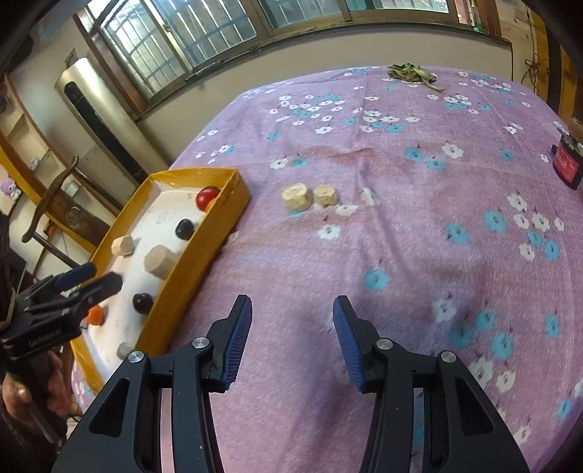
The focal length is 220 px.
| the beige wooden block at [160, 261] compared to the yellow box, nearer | The yellow box |
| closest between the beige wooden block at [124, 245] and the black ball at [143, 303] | The black ball |
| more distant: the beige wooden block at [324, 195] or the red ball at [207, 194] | The red ball |
